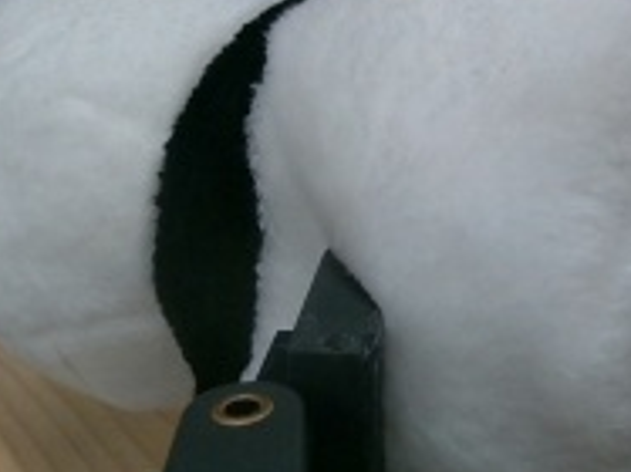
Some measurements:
Looking at this photo, would you say pixel [170, 146] is nearer to the camera than pixel [609, 359]? Return a boolean.

false

Tell me if pixel [494, 5] is nearer to the camera than 10 cm. Return a boolean.

true

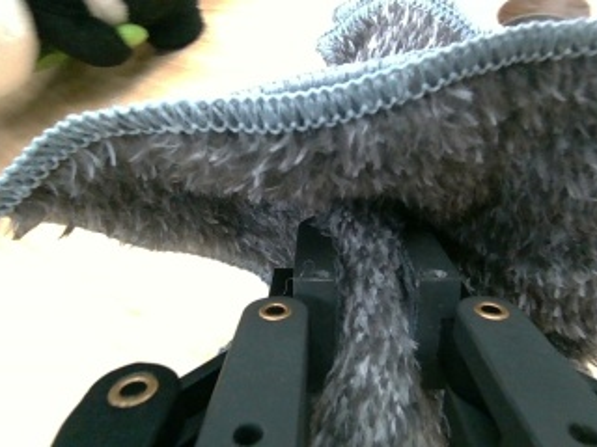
Looking at this photo, would you say pixel [273, 362] is nearer to the camera than pixel [360, 211]? Return a boolean.

true

Tell me if pixel [465, 405] is nearer to the camera than 9 cm. Return a boolean.

true

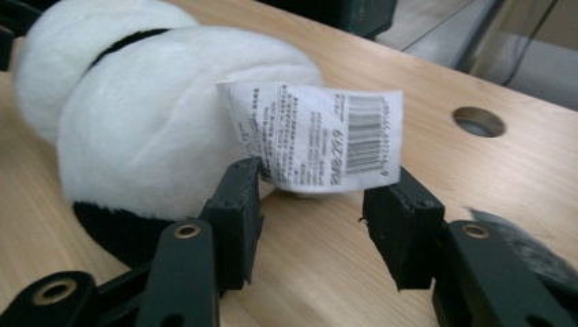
Looking at this photo, would you say pixel [430, 18] is nearer to the camera than pixel [186, 230]? Return a boolean.

false

Tell me if pixel [42, 74] is nearer to the camera than 30 cm. Return a boolean.

true

